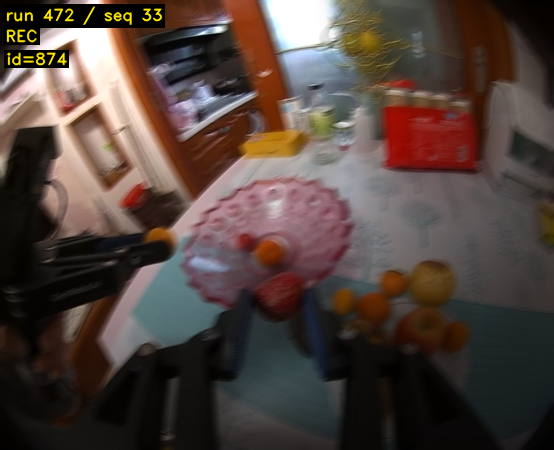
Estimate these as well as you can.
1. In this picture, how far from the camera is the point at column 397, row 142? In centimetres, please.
41cm
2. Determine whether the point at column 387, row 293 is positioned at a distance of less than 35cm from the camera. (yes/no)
yes
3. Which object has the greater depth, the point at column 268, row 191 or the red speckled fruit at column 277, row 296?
the point at column 268, row 191
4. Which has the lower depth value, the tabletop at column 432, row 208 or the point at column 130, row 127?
the tabletop at column 432, row 208
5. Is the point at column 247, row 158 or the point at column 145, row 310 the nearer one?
the point at column 145, row 310
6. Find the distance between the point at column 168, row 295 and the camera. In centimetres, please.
37cm
